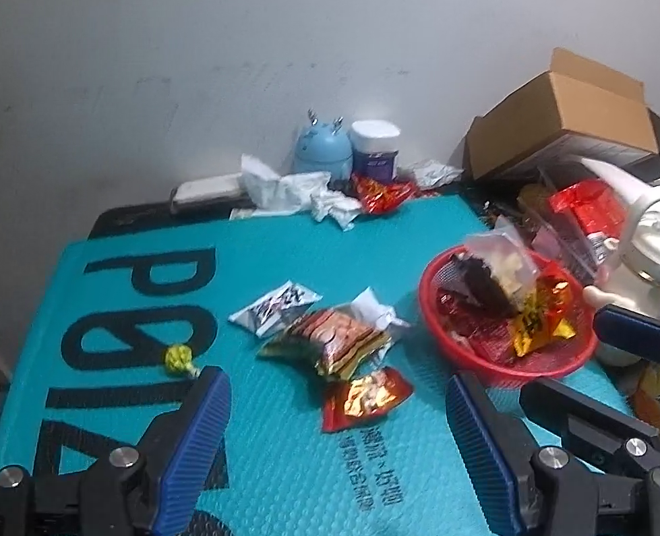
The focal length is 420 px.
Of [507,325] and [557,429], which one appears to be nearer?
[557,429]

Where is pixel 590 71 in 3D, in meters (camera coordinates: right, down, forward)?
(0.367, -0.278, 0.451)

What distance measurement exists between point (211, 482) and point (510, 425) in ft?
0.854

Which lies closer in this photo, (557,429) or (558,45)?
(557,429)

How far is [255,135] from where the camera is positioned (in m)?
0.596

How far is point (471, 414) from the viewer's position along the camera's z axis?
94 mm

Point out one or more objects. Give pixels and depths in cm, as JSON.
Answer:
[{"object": "red basket", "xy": [509, 373], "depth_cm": 29.5}]

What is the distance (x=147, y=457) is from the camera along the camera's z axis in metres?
0.076

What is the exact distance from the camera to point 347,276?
0.469m

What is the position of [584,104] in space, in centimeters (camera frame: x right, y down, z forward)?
(34.1, -21.9, 44.7)

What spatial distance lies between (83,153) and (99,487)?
0.629m

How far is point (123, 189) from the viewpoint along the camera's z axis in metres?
0.597

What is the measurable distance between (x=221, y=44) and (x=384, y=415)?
50.8 cm

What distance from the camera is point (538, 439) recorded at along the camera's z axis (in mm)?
302

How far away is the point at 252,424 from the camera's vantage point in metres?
0.318

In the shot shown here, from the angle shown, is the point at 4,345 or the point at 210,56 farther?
the point at 4,345

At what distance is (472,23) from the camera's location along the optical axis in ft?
1.773

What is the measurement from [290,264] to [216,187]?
197 mm
